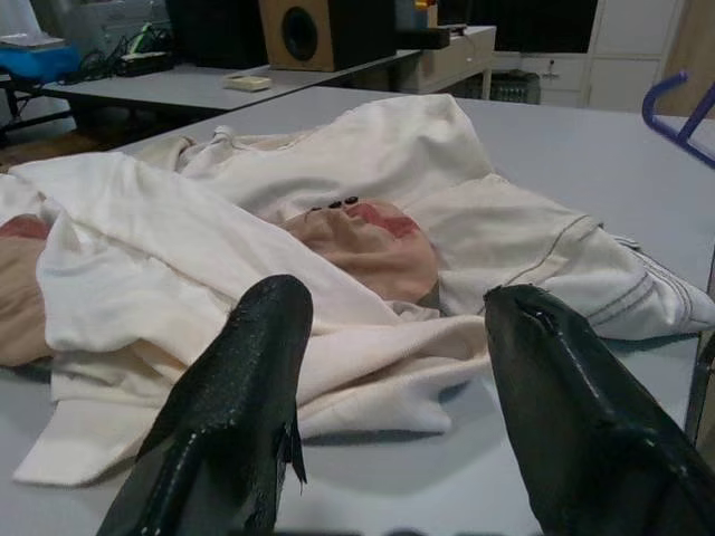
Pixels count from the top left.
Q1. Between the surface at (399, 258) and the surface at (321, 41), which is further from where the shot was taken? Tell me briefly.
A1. The surface at (321, 41).

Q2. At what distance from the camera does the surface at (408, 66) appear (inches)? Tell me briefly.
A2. The surface at (408, 66) sits about 47.9 inches away.

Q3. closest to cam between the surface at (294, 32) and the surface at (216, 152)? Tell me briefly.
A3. Should be the surface at (216, 152).

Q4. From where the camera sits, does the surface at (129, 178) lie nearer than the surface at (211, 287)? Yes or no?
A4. No

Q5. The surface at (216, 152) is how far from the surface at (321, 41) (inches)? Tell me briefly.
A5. I get 25.9 inches.

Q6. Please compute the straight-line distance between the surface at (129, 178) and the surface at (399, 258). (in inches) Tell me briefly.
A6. Roughly 12.9 inches in a straight line.

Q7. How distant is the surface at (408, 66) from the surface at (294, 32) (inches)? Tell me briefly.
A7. Roughly 13.4 inches in a straight line.

